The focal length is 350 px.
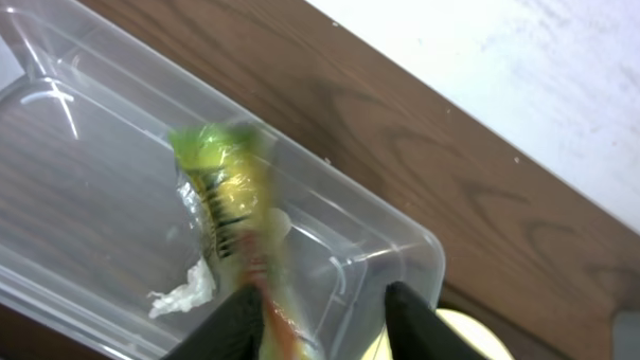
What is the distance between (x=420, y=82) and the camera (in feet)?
1.376

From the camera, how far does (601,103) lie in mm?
352

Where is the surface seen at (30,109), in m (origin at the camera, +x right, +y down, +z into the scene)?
(-0.210, -0.051, 0.247)

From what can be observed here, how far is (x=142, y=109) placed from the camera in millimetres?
265

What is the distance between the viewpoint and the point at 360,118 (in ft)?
1.199

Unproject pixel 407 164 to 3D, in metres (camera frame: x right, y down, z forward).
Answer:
(0.093, -0.016, 0.368)

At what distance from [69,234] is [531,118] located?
0.462 metres

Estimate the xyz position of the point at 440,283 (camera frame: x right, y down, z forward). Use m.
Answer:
(0.073, 0.062, 0.207)

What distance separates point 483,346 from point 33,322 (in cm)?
34.6

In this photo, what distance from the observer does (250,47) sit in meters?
0.344

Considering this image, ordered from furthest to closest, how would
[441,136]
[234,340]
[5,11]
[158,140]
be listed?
[441,136] → [158,140] → [5,11] → [234,340]

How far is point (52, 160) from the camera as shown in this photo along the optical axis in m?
0.242

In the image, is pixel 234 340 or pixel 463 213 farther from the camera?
pixel 463 213

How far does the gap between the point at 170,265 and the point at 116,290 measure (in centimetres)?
3.6

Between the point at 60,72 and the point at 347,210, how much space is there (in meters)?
0.239

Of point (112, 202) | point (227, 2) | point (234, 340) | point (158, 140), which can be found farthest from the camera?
point (227, 2)

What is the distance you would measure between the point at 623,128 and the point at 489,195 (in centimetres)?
15.2

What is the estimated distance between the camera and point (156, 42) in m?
0.308

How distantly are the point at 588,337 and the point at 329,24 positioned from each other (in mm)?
459

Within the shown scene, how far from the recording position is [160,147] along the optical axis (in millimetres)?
276

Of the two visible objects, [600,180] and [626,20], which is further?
[600,180]

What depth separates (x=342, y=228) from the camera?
0.273 metres
